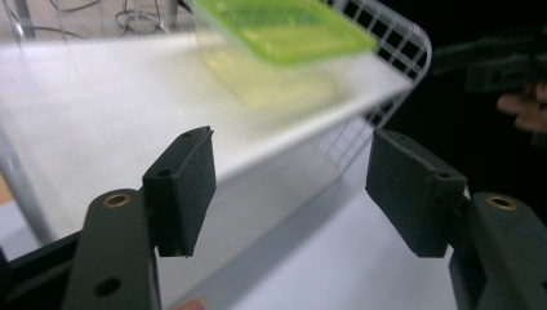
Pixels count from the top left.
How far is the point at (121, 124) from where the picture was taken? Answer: approximately 168 millimetres
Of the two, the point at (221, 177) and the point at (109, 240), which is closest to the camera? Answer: the point at (109, 240)
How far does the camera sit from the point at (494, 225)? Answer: approximately 63 millimetres
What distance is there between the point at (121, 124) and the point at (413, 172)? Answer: approximately 159 millimetres
